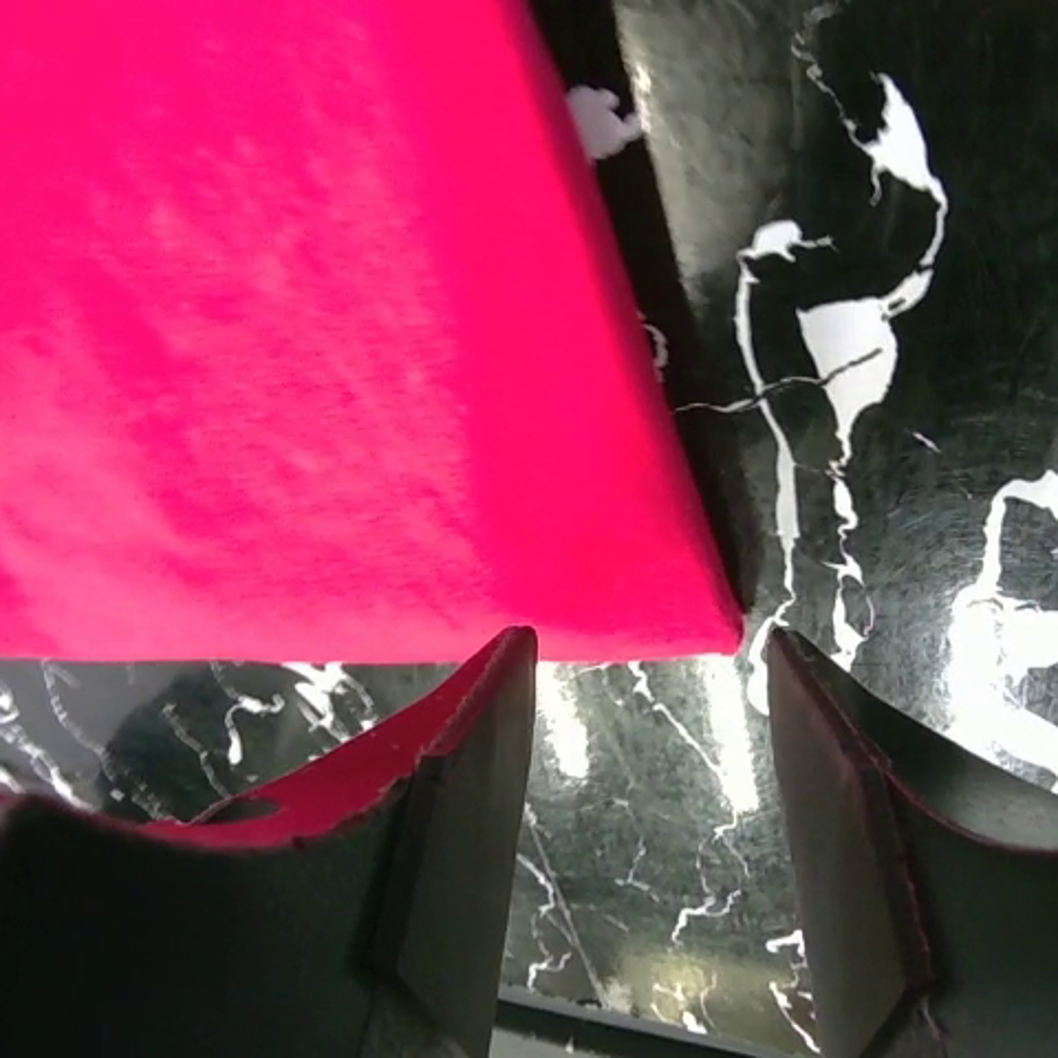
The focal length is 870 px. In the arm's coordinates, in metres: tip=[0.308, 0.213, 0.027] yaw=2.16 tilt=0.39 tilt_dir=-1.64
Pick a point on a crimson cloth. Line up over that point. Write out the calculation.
Crimson cloth: at (300, 375)
Where the gripper would land: (670, 605)
Error right in the image ≈ -0.064 m
Error up in the image ≈ 0.039 m
Image right, in the arm's axes = (cos(yaw), sin(yaw)) = (cos(2.16), sin(2.16)) = (-0.556, 0.831)
Image up, in the arm's axes = (-sin(yaw), cos(yaw)) = (-0.831, -0.556)
Move = error right × image right + error up × image up = -0.064 × (-0.556, 0.831) + 0.039 × (-0.831, -0.556) = (0.003, -0.075) m
Target = tip + move = (0.308, 0.213) + (0.003, -0.075) = (0.311, 0.138) m
Length of the move = √(0.003² + (-0.075)²) = 0.075 m
Already lined up (within 0.02 m)? 0.075 ≥ 0.02, so no
